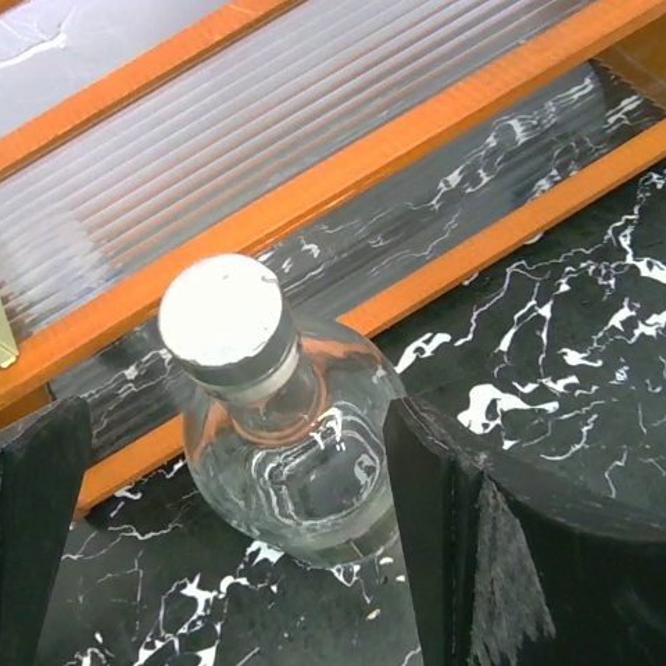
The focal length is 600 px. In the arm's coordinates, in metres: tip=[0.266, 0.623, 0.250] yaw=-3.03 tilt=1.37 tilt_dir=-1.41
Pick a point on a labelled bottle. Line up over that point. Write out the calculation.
Labelled bottle: at (300, 385)
Where the gripper would land: (295, 482)
Error right in the image ~ 0.012 m
Error up in the image ~ 0.016 m
Image right, in the arm's axes = (cos(yaw), sin(yaw)) = (cos(-3.03), sin(-3.03)) = (-0.994, -0.111)
Image up, in the arm's axes = (-sin(yaw), cos(yaw)) = (0.111, -0.994)
Move = error right * image right + error up * image up = 0.012 * (-0.994, -0.111) + 0.016 * (0.111, -0.994) = (-0.010, -0.017) m
New position = tip + move = (0.266, 0.623) + (-0.010, -0.017) = (0.256, 0.606) m
Length of the move = sqrt((-0.010)**2 + (-0.017)**2) = 0.01972 m
Lined up already (within 0.02 m)? 0.01972 < 0.02, so yes
